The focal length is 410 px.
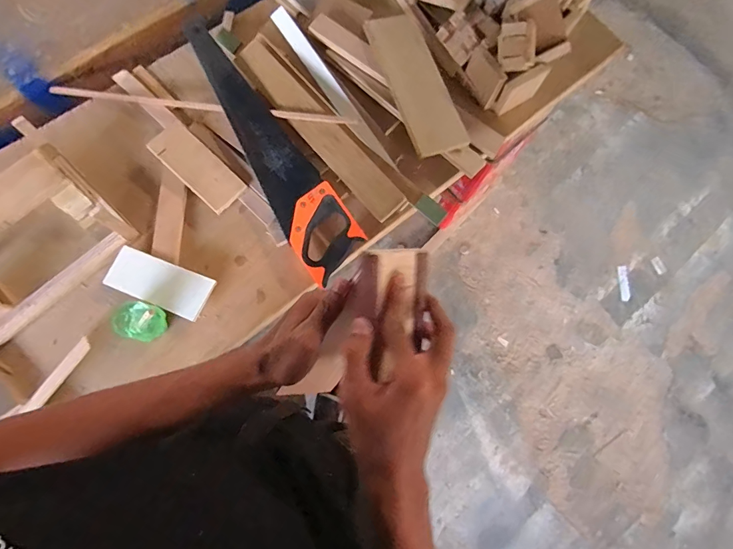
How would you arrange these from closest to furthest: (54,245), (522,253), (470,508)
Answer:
(54,245) < (470,508) < (522,253)

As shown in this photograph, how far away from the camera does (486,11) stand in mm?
784

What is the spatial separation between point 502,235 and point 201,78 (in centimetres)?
117.6

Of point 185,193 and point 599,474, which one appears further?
point 599,474

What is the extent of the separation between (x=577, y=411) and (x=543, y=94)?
3.692ft

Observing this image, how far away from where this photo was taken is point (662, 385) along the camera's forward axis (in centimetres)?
145.5

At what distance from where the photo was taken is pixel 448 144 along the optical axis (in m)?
0.73

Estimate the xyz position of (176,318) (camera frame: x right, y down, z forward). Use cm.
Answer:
(-30.9, 7.1, 66.8)

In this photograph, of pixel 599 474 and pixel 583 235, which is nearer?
pixel 599 474

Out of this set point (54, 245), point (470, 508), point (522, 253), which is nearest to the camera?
point (54, 245)

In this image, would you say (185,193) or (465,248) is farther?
(465,248)

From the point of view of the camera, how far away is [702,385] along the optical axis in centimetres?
145.1

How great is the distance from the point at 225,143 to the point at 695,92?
1.97 metres

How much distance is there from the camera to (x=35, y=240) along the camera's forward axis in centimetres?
64.2

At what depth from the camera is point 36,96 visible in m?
0.74

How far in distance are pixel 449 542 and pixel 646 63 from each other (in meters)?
2.08

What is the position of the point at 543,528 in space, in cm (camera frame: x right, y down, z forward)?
(58.4, 83.6, 135.2)

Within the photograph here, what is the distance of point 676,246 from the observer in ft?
5.31

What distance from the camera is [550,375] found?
1.48m

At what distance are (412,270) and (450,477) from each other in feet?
4.08

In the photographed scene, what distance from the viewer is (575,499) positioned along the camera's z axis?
1.38 metres

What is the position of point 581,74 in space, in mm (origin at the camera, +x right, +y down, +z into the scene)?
(426, -396, 814)

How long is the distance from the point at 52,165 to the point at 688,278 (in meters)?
1.89
